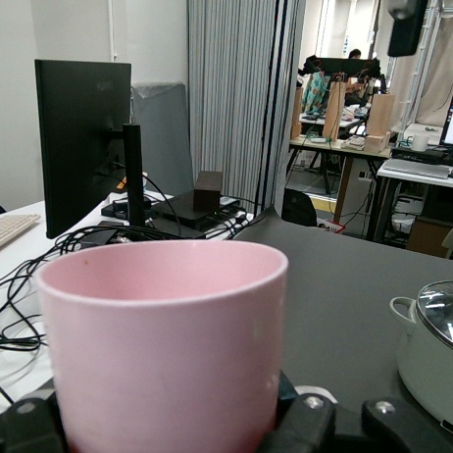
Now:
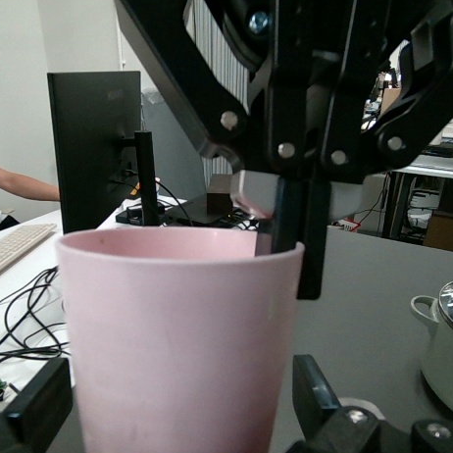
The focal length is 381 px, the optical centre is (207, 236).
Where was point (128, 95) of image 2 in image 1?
[118, 87]
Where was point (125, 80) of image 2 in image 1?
[116, 72]
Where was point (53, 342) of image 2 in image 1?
[32, 333]
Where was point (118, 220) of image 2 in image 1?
[103, 213]
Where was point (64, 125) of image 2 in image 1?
[50, 113]
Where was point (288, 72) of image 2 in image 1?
moved
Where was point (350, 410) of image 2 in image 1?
on the gripper
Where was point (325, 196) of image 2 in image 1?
moved
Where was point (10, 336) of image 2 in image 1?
out of view
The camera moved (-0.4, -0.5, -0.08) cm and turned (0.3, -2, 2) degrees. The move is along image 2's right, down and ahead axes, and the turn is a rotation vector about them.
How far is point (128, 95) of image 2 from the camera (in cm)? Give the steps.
In image 1: (118, 87)
Lens distortion: small
Corrected for the turn = (118, 87) rotated by (-0.3, 2, -2) degrees = (127, 93)
Disparity in y = 93 - 95 = -2 px, too small to triangulate
Estimated depth ≈ 97.5 cm
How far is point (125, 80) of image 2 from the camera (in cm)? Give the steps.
In image 1: (116, 72)
Lens distortion: small
Corrected for the turn = (116, 72) rotated by (-0.3, 2, -2) degrees = (125, 79)
Disparity in y = 79 - 80 = -1 px, too small to triangulate
Estimated depth ≈ 94.6 cm
